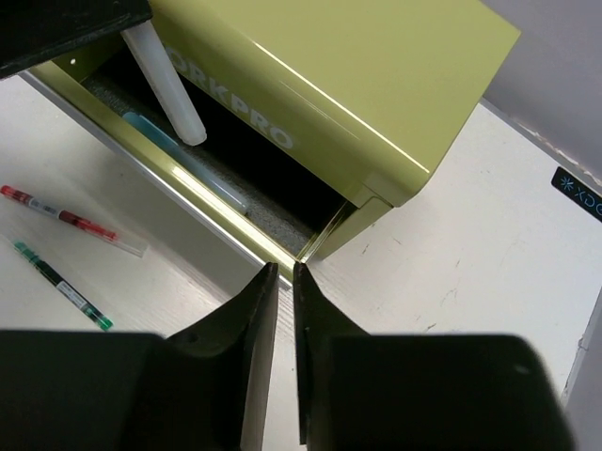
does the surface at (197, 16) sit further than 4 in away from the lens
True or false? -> true
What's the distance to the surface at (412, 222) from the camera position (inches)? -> I'd say 16 in.
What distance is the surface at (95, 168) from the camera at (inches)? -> Around 14 in.
